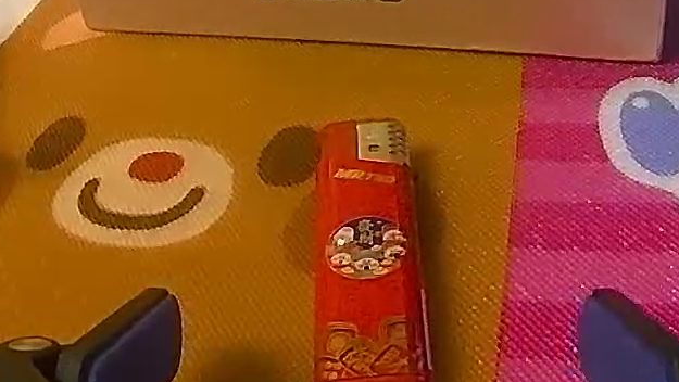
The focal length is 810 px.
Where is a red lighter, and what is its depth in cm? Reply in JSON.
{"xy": [374, 356], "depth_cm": 15.3}
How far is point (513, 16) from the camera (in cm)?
23.4
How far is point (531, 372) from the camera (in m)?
0.158
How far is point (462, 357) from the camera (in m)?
0.162
